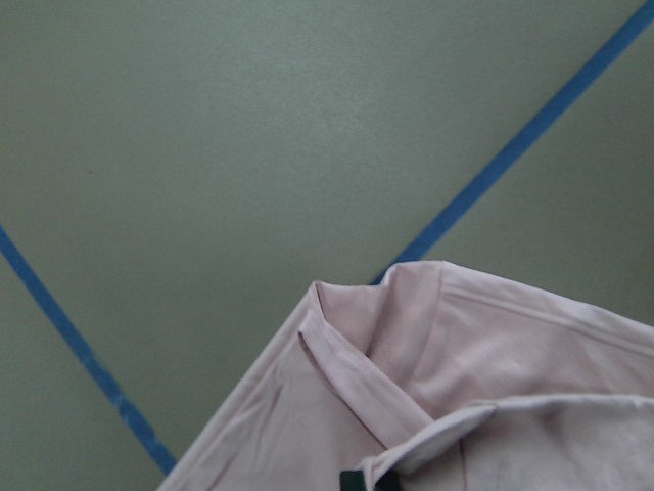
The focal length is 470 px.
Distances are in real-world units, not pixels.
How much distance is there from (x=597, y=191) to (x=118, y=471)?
0.984ft

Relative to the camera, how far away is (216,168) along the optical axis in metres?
0.290

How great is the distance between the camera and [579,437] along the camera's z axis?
21.5cm

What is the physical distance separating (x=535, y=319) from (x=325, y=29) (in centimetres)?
21.1

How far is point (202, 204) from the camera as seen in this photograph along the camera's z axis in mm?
287

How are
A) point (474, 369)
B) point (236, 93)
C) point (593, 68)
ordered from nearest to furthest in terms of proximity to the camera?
point (474, 369) < point (593, 68) < point (236, 93)

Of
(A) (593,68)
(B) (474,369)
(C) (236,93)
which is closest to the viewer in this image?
(B) (474,369)

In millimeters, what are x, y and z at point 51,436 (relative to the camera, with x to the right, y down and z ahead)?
(-162, 113, 276)

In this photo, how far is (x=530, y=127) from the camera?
258mm

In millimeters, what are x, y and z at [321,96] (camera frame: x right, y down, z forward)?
(-4, -89, 286)

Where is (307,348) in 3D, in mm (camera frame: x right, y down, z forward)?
(-11, 57, 256)

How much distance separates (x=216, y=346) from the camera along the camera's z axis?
26.7 cm

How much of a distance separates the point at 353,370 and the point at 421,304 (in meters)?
0.050

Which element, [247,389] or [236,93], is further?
[236,93]

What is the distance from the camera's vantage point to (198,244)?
11.11 inches

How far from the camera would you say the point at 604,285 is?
0.234 meters

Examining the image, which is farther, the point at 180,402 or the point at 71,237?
the point at 71,237

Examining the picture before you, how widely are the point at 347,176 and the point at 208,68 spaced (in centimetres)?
12.1

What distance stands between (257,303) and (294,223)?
0.050 metres

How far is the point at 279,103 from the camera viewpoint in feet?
0.954

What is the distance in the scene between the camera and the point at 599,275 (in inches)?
9.28

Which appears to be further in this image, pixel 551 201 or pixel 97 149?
pixel 97 149

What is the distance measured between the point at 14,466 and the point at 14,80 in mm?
259
